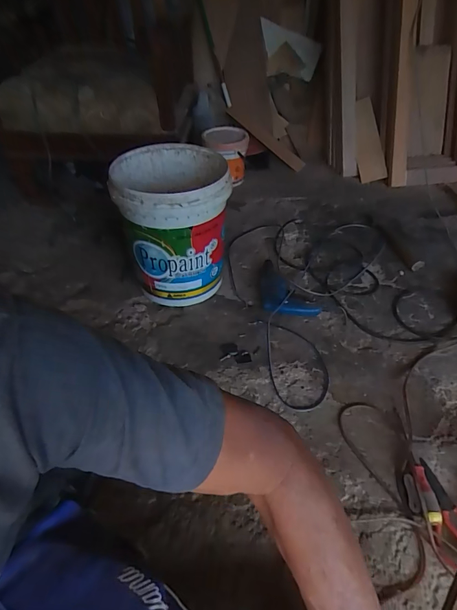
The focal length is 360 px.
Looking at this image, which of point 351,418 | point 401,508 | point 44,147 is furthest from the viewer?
point 44,147

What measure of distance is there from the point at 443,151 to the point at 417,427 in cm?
138.3

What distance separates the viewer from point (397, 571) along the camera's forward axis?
25.15 inches

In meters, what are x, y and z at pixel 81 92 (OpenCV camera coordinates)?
(-0.476, -0.687, 1.177)

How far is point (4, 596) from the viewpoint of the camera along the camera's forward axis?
361 millimetres

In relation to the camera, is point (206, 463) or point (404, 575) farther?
point (404, 575)

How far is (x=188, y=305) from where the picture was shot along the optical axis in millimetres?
1072

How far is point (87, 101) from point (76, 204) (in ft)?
1.343

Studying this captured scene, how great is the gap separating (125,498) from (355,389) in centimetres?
56.6

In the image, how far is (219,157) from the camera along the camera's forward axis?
1015 millimetres

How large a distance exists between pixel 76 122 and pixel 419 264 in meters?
1.199

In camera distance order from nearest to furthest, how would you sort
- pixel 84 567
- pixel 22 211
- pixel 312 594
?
1. pixel 312 594
2. pixel 84 567
3. pixel 22 211

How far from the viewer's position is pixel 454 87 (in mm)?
1605

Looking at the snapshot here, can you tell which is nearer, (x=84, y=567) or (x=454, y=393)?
(x=84, y=567)

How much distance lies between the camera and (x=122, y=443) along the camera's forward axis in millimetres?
227

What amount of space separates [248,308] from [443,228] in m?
0.864

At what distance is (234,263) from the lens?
4.037ft

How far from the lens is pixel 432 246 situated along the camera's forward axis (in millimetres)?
1293

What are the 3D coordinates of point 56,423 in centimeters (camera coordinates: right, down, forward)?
(-9.1, 6.3, 19.4)

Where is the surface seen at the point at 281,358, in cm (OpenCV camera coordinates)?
(13.9, 13.9, 95.2)

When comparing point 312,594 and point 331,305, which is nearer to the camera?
point 312,594

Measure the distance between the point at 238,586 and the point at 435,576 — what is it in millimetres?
342

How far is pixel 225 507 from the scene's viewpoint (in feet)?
2.328
